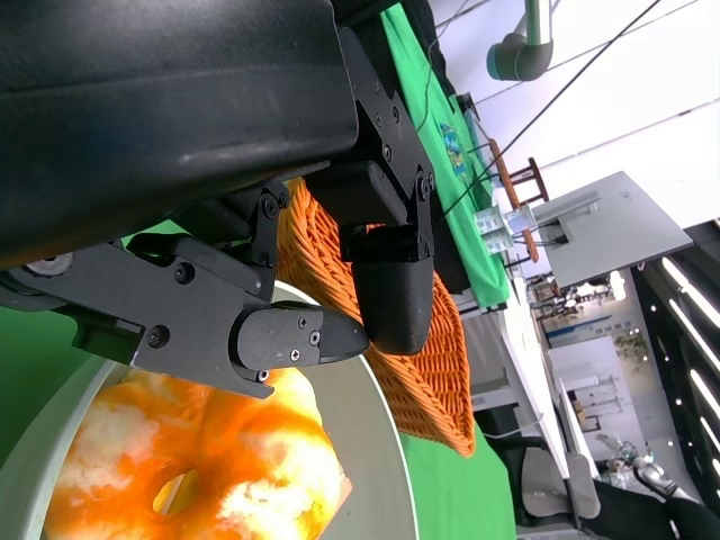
Question: The spot at <633, 189> is it farther from camera than the spot at <655, 430>?
a: No
b: Yes
Answer: a

Question: what is distance of the spot at <608, 140> to the camera
a: 1.4 m
b: 2.0 m
Answer: b

Question: Of the spot at <539, 497> and the spot at <642, 212>, which lies nearer to the camera?
a: the spot at <642, 212>
b: the spot at <539, 497>
Answer: a

Question: what is distance of the spot at <584, 176> to the camera
a: 2.1 m
b: 1.3 m
Answer: a

Question: What is the distance between the camera and the spot at <280, 246>?
a: 0.1 m
b: 0.3 m
c: 0.6 m
Answer: b

Question: How far is the spot at <655, 430> from the spot at <608, 140>?
a: 20.9 m
b: 9.7 m
c: 4.5 m
d: 2.1 m
Answer: c

